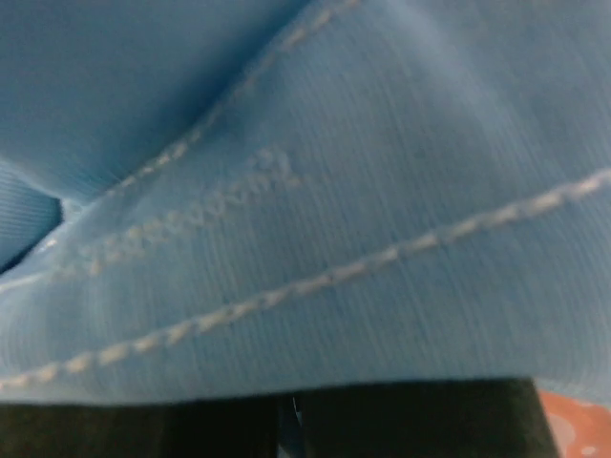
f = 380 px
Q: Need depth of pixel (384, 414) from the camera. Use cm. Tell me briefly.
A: From the viewpoint of this photo, pixel (384, 414) is 3.1 cm away.
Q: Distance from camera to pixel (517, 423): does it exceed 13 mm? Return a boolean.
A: True
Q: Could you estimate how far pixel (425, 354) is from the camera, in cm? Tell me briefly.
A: The depth of pixel (425, 354) is 3.4 cm.
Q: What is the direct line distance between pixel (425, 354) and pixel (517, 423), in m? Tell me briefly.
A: distance from pixel (425, 354) to pixel (517, 423) is roughly 0.009 m
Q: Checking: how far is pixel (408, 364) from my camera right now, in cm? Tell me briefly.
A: The camera sees pixel (408, 364) at a depth of 3.3 cm.
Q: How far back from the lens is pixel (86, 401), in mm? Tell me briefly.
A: The depth of pixel (86, 401) is 31 mm.
